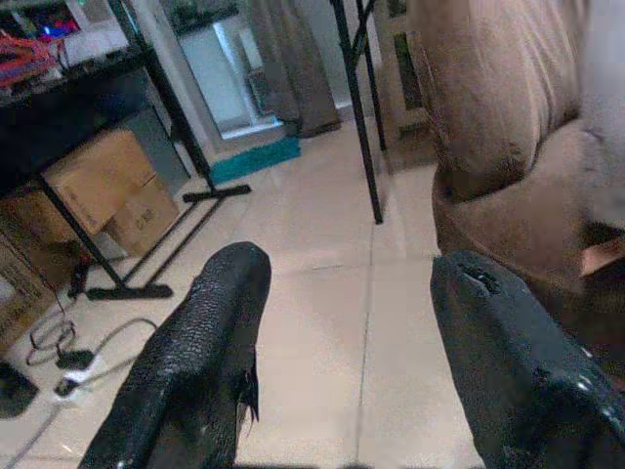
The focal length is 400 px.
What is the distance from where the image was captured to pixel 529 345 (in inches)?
2.45

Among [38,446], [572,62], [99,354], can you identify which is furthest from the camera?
[99,354]

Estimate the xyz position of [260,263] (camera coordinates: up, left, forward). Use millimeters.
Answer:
(-7, 14, 92)

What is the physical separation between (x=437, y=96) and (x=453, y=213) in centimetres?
18.0

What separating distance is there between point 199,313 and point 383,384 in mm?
798

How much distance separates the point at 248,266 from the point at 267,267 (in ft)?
0.052

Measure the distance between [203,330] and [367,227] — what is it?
3.891 ft

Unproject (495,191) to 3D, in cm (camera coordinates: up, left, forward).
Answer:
(6.3, -26.0, 58.8)

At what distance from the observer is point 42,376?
1106 mm

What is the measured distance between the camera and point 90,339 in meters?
1.179

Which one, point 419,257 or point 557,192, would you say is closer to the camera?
point 557,192

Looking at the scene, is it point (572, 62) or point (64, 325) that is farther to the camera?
point (64, 325)

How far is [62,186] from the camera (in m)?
1.234

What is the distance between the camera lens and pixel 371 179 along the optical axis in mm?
1182

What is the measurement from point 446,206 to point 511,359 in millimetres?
603

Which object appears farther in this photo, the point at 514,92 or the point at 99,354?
the point at 99,354

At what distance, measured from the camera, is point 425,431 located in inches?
27.64

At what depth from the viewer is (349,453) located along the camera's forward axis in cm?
71.2

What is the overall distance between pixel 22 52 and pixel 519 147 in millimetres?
1173

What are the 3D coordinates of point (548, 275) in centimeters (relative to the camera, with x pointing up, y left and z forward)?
(-4.8, -26.8, 46.6)

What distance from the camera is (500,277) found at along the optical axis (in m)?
0.077

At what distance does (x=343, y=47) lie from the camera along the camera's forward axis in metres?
0.974

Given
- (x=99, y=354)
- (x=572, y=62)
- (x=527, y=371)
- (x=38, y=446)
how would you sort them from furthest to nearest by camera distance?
(x=99, y=354)
(x=38, y=446)
(x=572, y=62)
(x=527, y=371)
